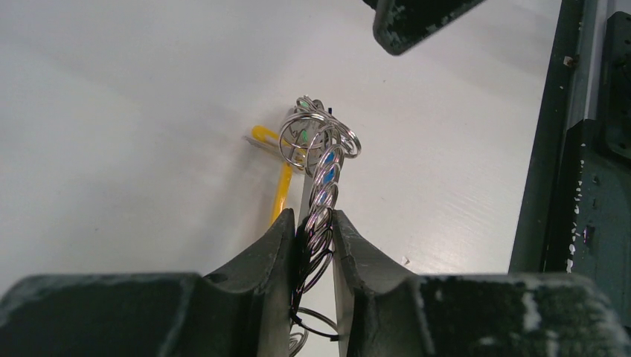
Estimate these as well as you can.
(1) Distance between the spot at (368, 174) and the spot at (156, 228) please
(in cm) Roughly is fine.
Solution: Somewhere around 15 cm.
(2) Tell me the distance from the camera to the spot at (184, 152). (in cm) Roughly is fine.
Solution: Somewhere near 23 cm.
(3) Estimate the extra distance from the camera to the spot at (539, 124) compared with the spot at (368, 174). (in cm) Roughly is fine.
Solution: It's 5 cm farther away.
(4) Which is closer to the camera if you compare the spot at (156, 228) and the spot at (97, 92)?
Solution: The spot at (156, 228) sits closer.
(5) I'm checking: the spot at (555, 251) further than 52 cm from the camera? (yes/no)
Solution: no
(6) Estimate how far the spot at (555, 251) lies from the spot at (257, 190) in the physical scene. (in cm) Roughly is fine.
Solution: I get 23 cm.
